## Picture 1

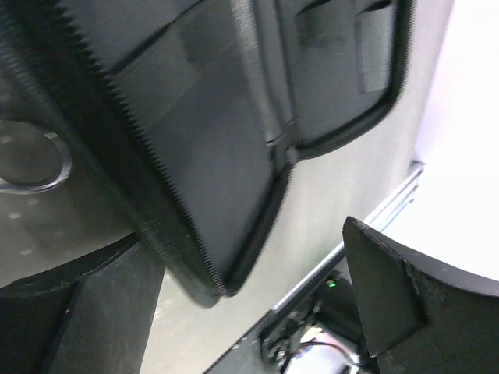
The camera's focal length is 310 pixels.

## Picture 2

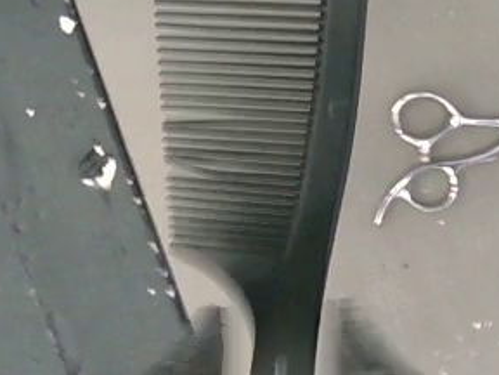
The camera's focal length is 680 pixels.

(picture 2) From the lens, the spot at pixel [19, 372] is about 331 millimetres away.
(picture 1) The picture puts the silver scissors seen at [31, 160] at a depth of 101 millimetres.
